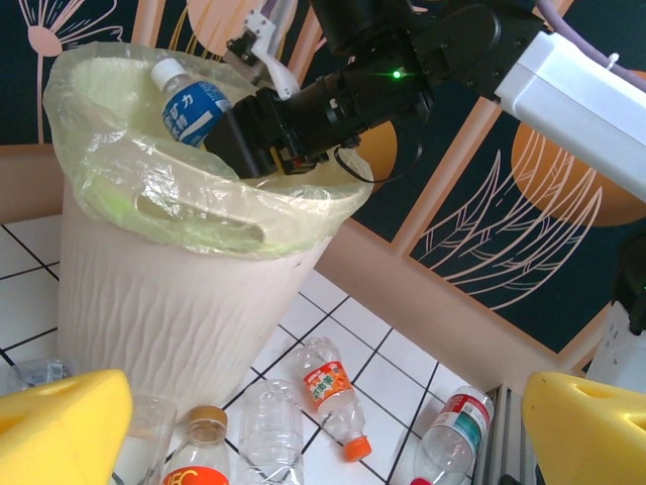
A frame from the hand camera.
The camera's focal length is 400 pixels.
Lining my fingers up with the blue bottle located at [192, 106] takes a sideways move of 12.0 centimetres left.
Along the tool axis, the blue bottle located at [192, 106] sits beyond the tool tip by 30.8 centimetres.
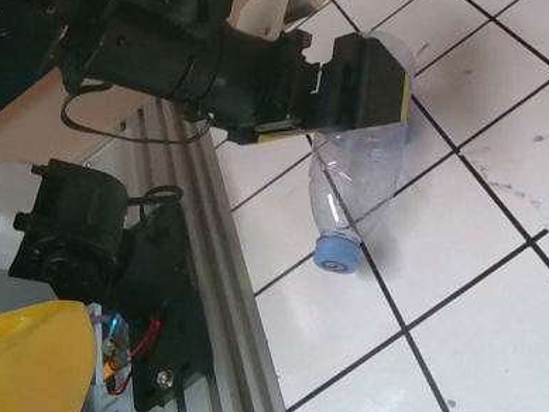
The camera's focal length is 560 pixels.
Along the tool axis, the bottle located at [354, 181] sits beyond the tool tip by 28.3 centimetres.
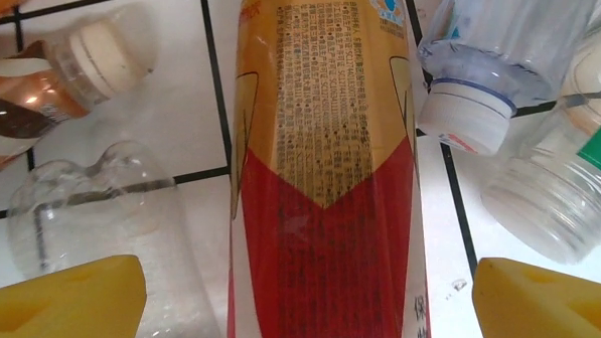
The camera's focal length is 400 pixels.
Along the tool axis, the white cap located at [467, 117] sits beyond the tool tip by 6.2 centimetres.
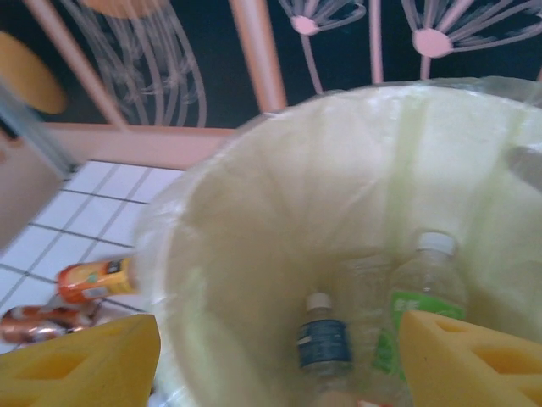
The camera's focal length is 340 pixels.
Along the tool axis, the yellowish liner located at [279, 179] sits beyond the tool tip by 19.7 centimetres.
